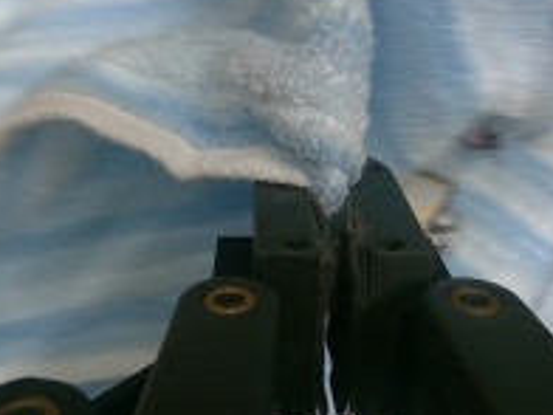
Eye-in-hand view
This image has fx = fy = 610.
Q: Distance between the surface at <7, 153> and the surface at <80, 300> please
A: Approx. 4.1cm.
Q: Estimate depth: the surface at <320, 309>.
A: Approx. 8.4cm.
Q: what is distance of the surface at <303, 1> to the camera
A: Approx. 12.4cm.
